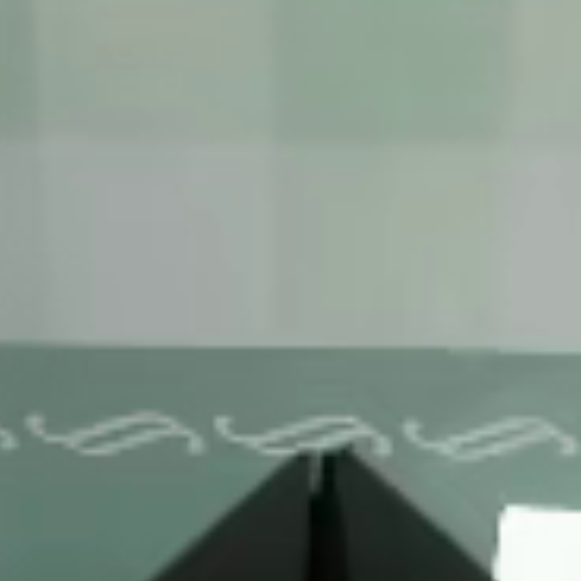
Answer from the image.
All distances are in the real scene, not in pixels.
The point at [318, 306] lies at a distance from the point at [123, 451] of about 5.3 centimeters.
The point at [249, 483] lies at a distance from the point at [432, 53] of about 10.0 centimeters.
The point at [15, 85] lies at a distance from the point at [331, 167] of about 6.0 centimeters.
The camera is separated from the point at [123, 451] by 30.1 centimeters.
